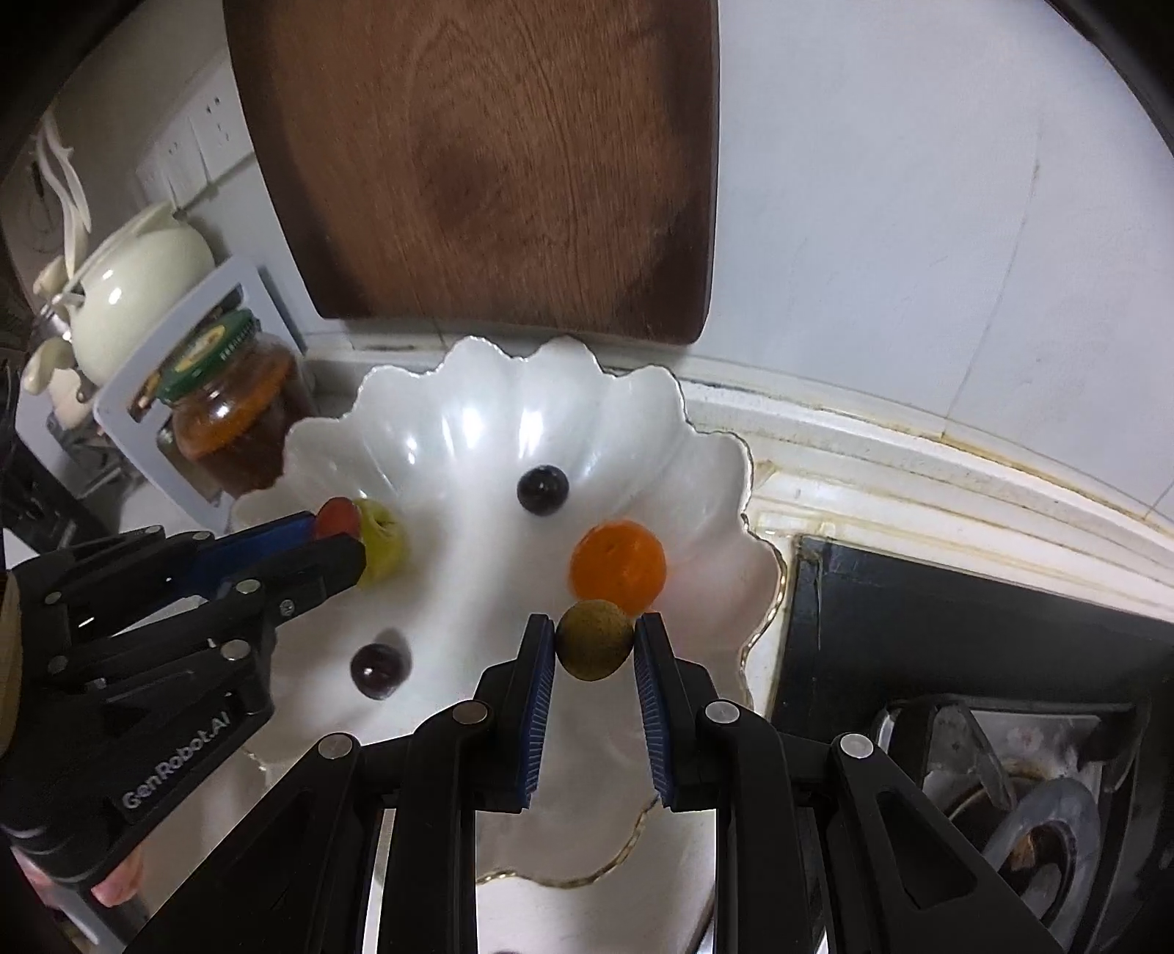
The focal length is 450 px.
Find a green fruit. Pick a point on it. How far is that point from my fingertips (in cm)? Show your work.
Where the fingertips would meet: at (597, 629), depth ≈ 12.9 cm
Green fruit: at (593, 637), depth ≈ 11.8 cm
Forward = object depth - fingertip depth = 11.8 - 12.9 = -1.1 cm
Right of the fingertips ≈ -0.1 cm
Down from the fingertips ≈ -0.1 cm
Distance = sqrt(forward^2 + right^2 + down^2) = sqrt((-1.1)^2 + (-0.1)^2 + (-0.1)^2) = 1.1 cm
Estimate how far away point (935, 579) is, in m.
0.209
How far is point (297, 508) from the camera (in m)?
0.233
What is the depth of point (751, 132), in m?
0.133
